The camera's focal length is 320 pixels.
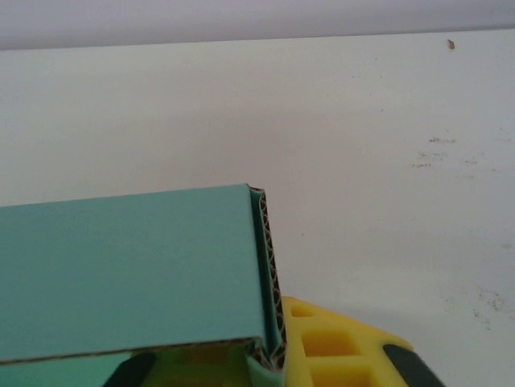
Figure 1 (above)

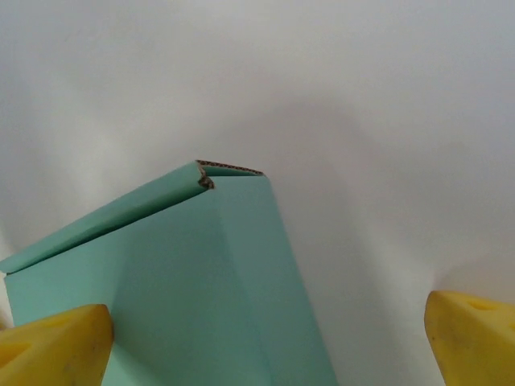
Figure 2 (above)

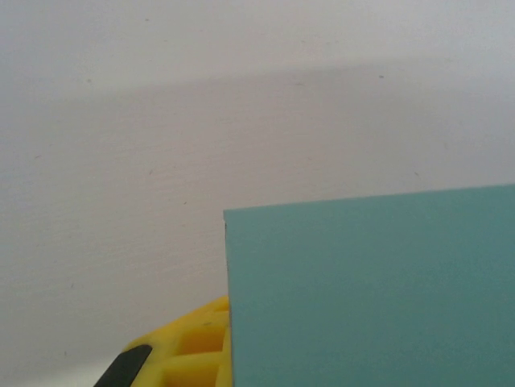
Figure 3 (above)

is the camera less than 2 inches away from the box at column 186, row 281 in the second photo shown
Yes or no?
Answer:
No
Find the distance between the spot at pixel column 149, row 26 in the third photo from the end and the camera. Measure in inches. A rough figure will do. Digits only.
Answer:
14
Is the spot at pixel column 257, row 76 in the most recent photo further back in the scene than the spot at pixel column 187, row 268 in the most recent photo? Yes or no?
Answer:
Yes
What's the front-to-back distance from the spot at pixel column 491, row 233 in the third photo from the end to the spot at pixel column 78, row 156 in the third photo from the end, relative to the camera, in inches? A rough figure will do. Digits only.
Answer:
3
